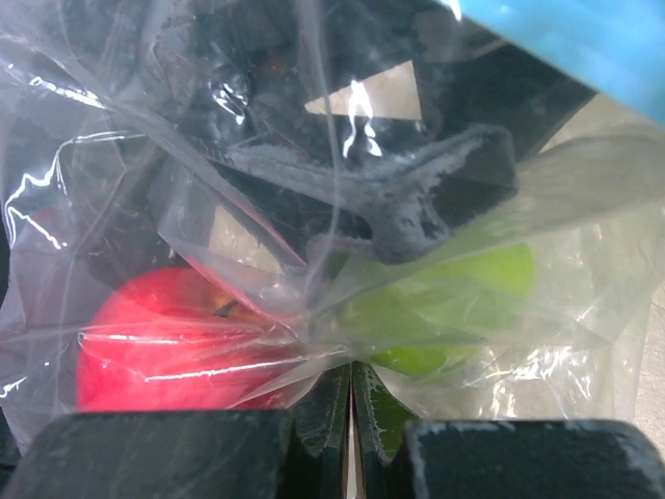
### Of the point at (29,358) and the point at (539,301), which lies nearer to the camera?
point at (539,301)

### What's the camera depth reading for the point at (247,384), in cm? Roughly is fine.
15

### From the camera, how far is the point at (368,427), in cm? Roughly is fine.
8

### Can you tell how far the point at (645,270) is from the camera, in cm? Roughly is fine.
18

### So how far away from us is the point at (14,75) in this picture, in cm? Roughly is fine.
25

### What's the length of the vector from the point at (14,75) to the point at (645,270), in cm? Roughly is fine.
32

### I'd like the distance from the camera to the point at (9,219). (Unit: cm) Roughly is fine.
24

